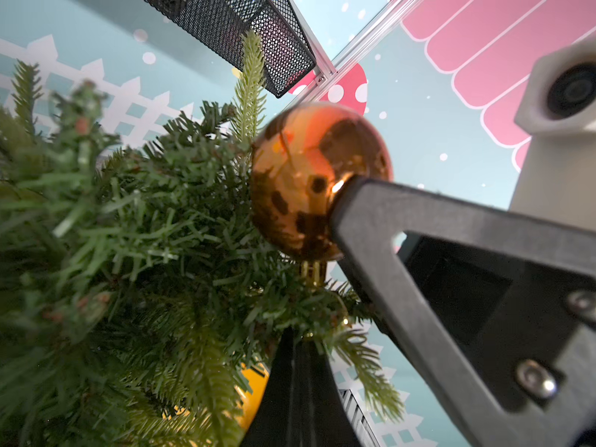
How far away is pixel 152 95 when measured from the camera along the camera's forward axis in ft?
1.459

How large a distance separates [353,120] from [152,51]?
459mm

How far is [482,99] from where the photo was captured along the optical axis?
0.550 metres

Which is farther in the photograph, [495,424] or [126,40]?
[126,40]

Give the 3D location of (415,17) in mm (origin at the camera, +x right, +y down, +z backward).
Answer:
(278, -457, -585)

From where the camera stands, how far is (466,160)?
0.569 metres

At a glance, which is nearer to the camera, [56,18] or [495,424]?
[495,424]

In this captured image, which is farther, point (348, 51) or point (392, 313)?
point (348, 51)

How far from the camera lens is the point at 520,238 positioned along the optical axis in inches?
2.44

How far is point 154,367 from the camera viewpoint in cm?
11.0

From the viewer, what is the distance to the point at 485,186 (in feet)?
1.831

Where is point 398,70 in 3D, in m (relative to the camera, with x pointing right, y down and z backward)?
(0.244, -0.352, -0.610)

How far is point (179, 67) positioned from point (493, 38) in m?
0.648

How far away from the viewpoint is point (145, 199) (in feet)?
0.252

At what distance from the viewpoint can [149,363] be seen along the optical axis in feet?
0.357

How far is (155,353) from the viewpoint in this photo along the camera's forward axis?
108mm

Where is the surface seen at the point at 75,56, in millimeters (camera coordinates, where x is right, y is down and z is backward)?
(-315, -222, -342)

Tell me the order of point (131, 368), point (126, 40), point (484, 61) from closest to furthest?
1. point (131, 368)
2. point (126, 40)
3. point (484, 61)

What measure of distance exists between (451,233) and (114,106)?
544 millimetres

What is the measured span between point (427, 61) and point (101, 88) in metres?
0.666

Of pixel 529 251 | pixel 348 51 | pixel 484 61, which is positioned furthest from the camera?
pixel 348 51

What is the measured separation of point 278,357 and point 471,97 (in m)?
0.690

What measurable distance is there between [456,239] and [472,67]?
2.243ft
